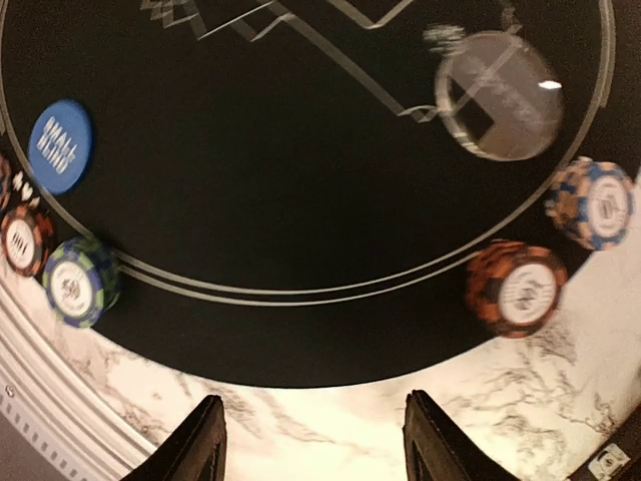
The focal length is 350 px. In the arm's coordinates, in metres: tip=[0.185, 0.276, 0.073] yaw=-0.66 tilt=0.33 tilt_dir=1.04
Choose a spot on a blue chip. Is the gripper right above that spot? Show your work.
Blue chip: pixel (61, 140)
Spot straight below the gripper: (320, 334)
Error right in the image ≈ -0.132 m
Error up in the image ≈ 0.096 m
Image right, in the arm's axes = (cos(yaw), sin(yaw)) = (cos(-0.66), sin(-0.66)) = (0.790, -0.613)
Image up, in the arm's axes = (-sin(yaw), cos(yaw)) = (0.613, 0.790)
Move = error right × image right + error up × image up = -0.132 × (0.790, -0.613) + 0.096 × (0.613, 0.790) = (-0.045, 0.157) m
Target = tip + move = (0.185, 0.276) + (-0.045, 0.157) = (0.140, 0.433) m
Distance to move = √((-0.045)² + 0.157²) = 0.163 m
Lined up (within 0.02 m)? 0.163 ≥ 0.02, so no
